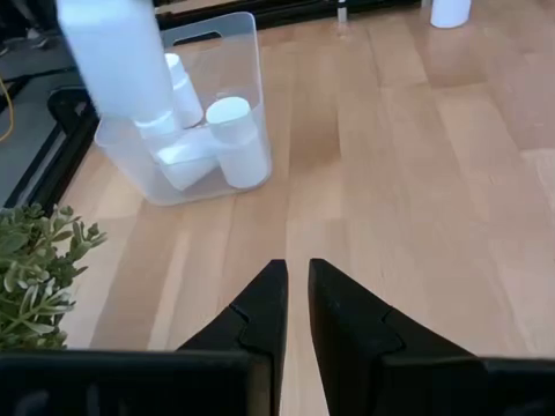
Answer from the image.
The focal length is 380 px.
**Question:** Looking at this photo, would you say the surface at <138, 305> is nearer to the camera than the held bottle at pixel <115, 58>?
**Answer:** no

**Question:** Roughly how far is the surface at <123, 340> from the held bottle at pixel <115, 58> in the actual scene, in cm? Reply in plain English.
**Answer:** Going straight from the surface at <123, 340> to the held bottle at pixel <115, 58> covers 19.2 centimetres.

**Question:** ok so the surface at <474, 210> and the surface at <309, 138>, which one is further away from the camera in this shot
Reply in plain English.
**Answer:** Between the surface at <474, 210> and the surface at <309, 138>, the one lying at greater depth is the surface at <309, 138>.

**Question:** As seen in the photo, which lies farther from the camera: the surface at <328, 26> or the surface at <36, 257>? Reply in plain English.
**Answer:** Between the surface at <36, 257> and the surface at <328, 26>, the one that lies farther from the camera is the surface at <328, 26>.

**Question:** Which one is more in the foreground, the surface at <207, 157> or the surface at <123, 340>? Reply in plain English.
**Answer:** Between the surface at <207, 157> and the surface at <123, 340>, the one closer to the camera is the surface at <123, 340>.

